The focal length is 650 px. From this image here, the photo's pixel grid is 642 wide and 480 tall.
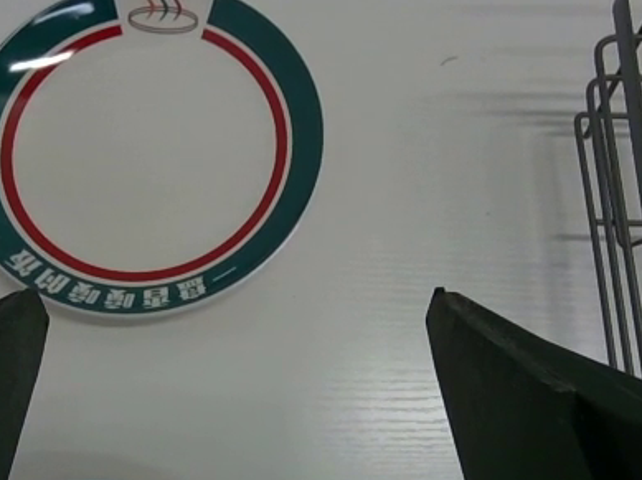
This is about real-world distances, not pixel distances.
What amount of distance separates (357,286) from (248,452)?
0.328 ft

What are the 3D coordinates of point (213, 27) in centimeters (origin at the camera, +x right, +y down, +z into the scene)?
(-6.4, -12.7, 37.9)

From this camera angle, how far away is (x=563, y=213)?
364mm

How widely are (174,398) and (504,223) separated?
0.197m

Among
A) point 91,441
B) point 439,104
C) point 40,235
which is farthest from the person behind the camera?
point 439,104

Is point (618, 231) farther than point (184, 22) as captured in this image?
No

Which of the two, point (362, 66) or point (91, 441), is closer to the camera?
point (91, 441)

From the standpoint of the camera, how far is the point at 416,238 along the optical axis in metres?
0.353

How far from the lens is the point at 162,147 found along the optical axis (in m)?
0.358

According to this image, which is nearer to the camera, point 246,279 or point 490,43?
point 246,279

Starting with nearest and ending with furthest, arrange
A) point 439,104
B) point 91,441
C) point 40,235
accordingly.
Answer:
point 91,441, point 40,235, point 439,104

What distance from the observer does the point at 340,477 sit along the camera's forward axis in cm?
31.2

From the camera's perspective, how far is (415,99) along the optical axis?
380 mm

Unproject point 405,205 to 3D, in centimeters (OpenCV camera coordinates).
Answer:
(4.5, -1.9, 35.9)

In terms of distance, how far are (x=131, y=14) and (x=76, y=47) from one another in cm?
3.8

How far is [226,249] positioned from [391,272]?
0.088 meters

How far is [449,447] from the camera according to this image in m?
0.320

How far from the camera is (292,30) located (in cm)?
38.9

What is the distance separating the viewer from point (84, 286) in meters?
0.328

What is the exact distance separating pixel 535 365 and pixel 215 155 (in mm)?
283

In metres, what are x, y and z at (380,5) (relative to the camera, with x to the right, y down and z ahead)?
(0.036, -0.145, 0.400)

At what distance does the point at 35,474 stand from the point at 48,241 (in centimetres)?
11.7

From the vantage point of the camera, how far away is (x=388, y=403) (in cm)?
32.5
